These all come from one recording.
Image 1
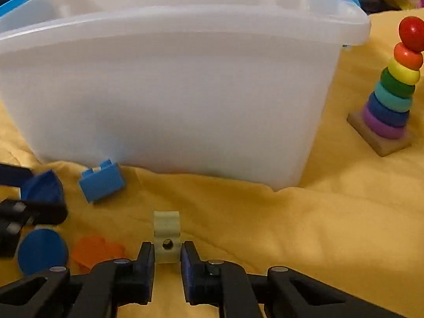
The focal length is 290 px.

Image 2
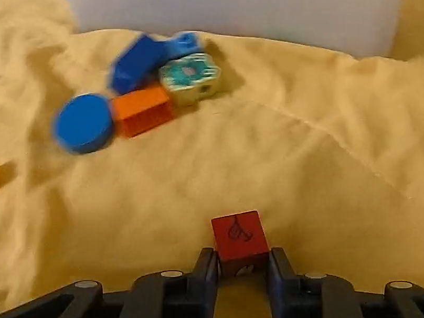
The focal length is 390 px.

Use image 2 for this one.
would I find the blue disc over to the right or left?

left

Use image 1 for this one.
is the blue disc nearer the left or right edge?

right

